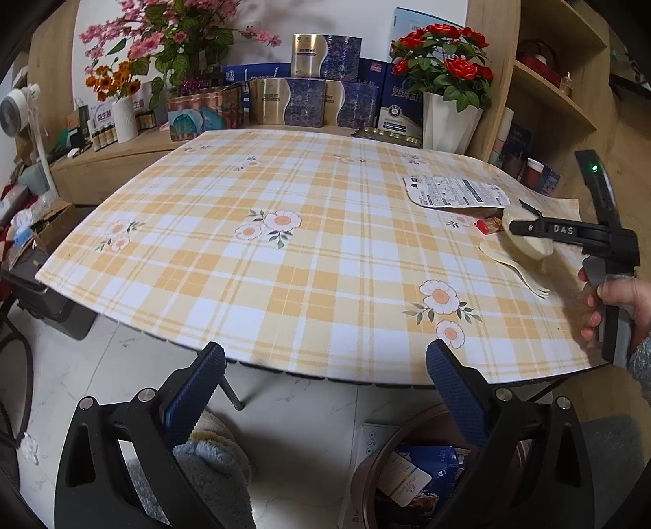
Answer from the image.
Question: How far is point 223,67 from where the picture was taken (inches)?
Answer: About 25.6 in.

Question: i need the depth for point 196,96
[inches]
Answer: 20.0 in or so.

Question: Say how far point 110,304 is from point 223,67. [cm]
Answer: My estimate is 94.6 cm.

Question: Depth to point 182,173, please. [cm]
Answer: Close to 33.8 cm.

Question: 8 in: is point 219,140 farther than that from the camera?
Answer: yes

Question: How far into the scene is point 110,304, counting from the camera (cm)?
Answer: I'd estimate 15.7 cm.

